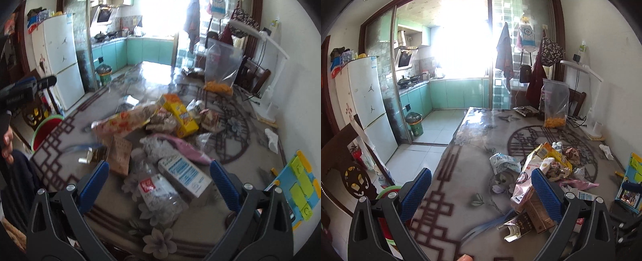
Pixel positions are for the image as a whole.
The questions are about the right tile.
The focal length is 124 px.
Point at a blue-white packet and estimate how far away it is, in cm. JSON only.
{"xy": [505, 163], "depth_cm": 36.7}
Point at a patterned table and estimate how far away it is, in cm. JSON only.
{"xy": [461, 166], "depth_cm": 39.4}
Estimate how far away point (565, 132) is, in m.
0.57
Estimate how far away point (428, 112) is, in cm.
269.3
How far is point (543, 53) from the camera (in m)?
0.80
